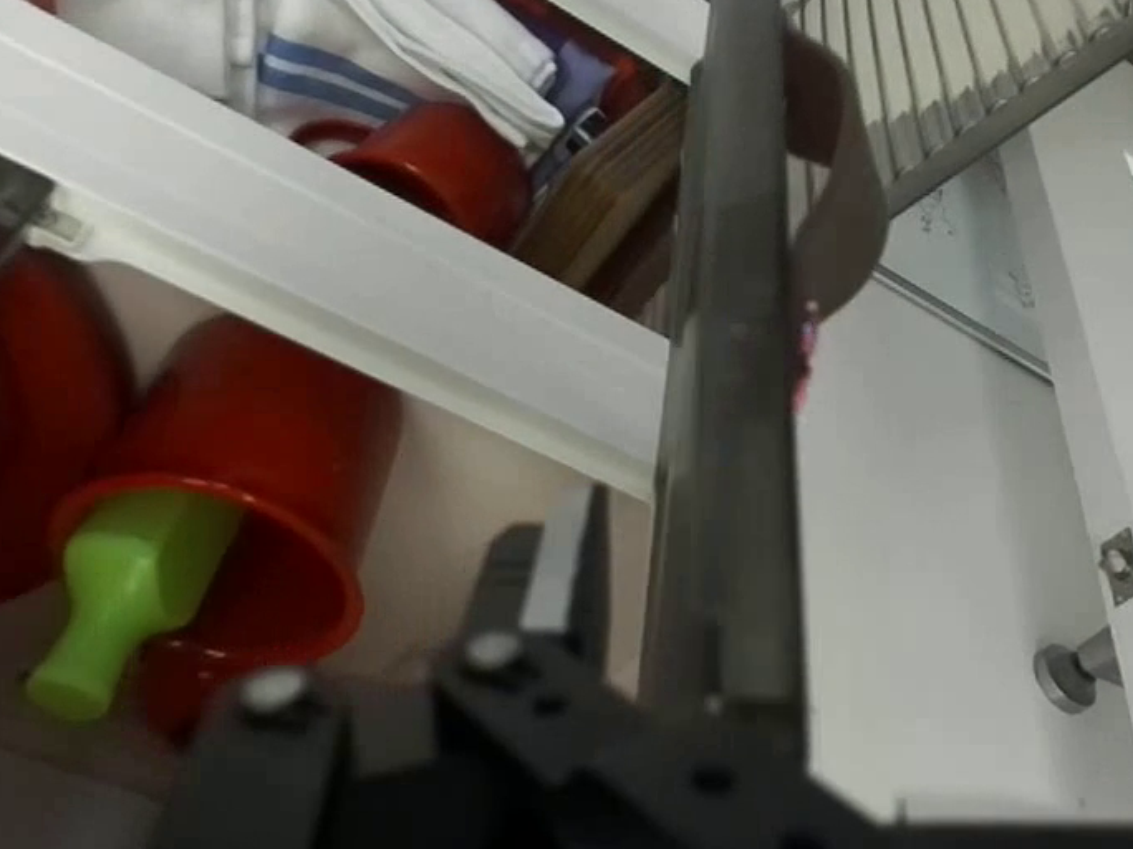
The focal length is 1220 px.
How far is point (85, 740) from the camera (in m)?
0.509
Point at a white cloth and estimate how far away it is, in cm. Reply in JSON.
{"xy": [383, 30], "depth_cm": 52.0}
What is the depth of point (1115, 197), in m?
1.366
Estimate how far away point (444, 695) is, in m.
0.111
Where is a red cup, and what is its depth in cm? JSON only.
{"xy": [265, 431], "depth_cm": 33.9}
